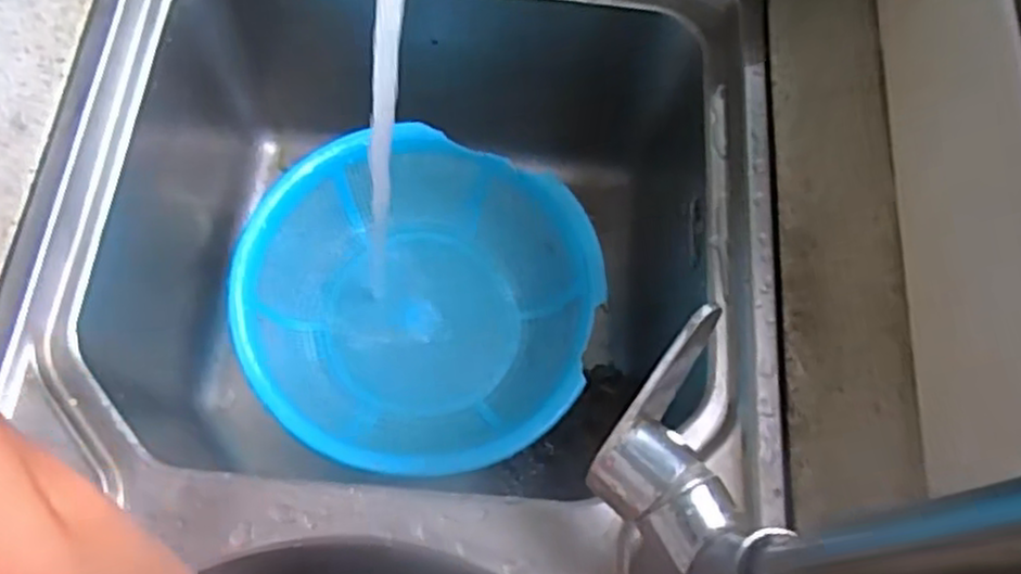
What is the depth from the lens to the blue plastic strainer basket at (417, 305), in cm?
61.1
